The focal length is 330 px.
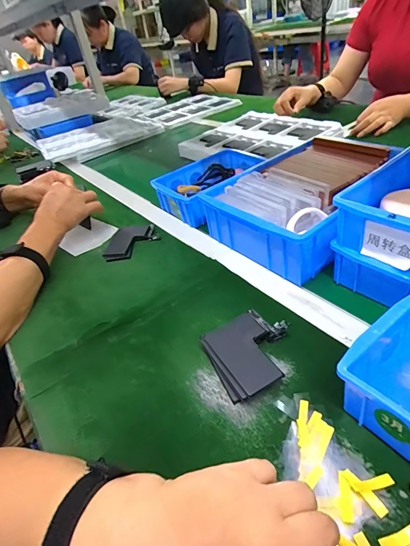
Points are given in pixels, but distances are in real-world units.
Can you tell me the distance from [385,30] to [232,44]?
806 millimetres

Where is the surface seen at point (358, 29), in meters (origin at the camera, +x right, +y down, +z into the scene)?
(0.450, -0.714, 0.968)

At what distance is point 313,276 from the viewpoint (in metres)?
0.440

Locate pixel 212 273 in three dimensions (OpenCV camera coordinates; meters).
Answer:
(0.011, 0.001, 0.479)

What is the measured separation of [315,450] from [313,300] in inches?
7.25

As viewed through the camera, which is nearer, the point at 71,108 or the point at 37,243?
the point at 37,243

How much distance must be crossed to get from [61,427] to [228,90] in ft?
5.392

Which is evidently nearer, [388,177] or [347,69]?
[388,177]

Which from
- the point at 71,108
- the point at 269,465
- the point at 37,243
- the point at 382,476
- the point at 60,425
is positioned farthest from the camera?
the point at 71,108

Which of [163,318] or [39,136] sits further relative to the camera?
[39,136]

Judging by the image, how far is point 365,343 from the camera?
0.903ft

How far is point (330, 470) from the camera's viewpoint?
10.26 inches

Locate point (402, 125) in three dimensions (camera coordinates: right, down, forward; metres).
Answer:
(0.479, -0.359, 0.802)

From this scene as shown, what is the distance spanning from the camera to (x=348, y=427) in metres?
0.287

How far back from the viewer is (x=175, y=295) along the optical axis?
0.459 meters

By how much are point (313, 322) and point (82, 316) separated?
30.5 cm

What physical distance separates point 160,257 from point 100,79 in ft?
7.735

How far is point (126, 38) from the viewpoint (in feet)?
7.328

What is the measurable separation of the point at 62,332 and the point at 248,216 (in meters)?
0.292

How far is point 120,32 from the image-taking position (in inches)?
90.49

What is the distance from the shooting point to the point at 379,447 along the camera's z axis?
0.270 meters

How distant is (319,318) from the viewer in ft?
1.297

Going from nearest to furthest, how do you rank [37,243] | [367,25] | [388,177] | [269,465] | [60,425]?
[269,465] < [60,425] < [388,177] < [37,243] < [367,25]
